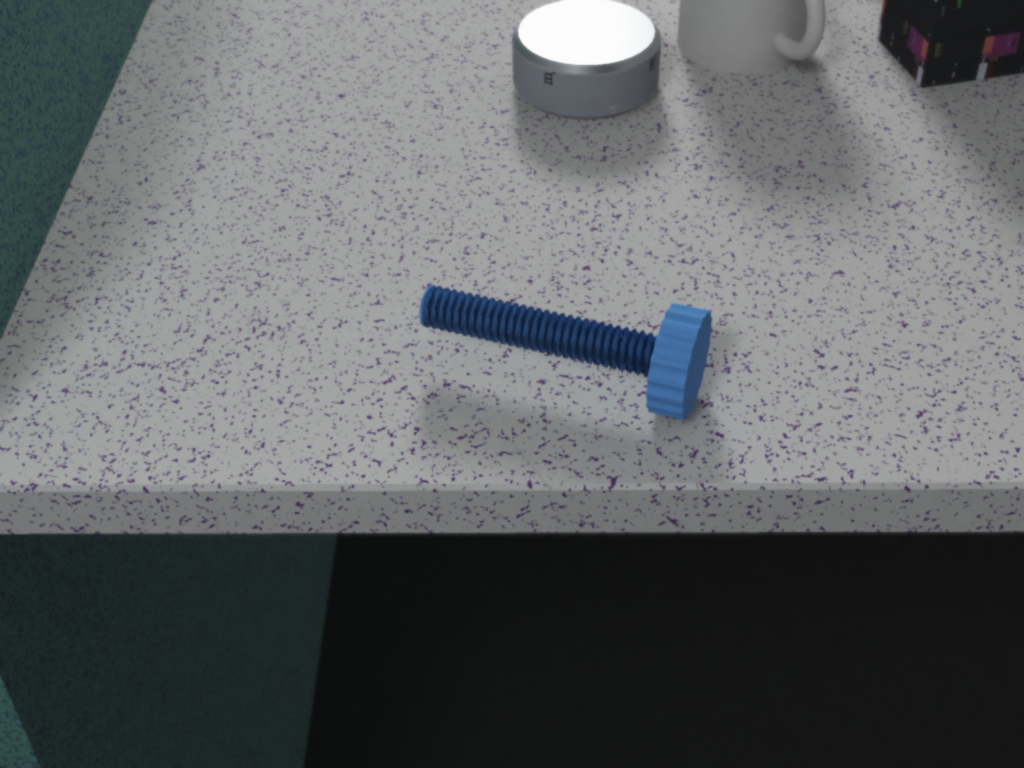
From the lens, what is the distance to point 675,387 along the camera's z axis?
57.2 centimetres

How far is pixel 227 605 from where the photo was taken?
1.111 m

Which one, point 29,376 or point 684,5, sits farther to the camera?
point 684,5

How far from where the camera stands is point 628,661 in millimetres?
1545

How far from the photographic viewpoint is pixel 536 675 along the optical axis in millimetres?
1533

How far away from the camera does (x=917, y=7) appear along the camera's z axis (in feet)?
2.599

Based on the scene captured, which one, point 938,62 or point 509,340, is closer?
point 509,340

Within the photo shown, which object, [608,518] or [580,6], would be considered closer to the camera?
[608,518]

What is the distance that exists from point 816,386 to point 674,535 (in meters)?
1.084

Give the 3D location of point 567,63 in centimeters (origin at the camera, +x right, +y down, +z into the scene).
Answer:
(3.1, -17.6, 76.4)

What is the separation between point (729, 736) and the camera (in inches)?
57.88

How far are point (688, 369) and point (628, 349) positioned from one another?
0.031 m

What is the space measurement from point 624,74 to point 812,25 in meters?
0.107

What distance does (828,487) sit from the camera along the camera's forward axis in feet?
1.874

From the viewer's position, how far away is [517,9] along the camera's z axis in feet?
2.909

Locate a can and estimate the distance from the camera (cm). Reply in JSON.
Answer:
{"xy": [586, 59], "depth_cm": 76.6}

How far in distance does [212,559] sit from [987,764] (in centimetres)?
85.5

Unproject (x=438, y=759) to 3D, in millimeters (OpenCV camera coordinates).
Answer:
(-77, 394, 1456)
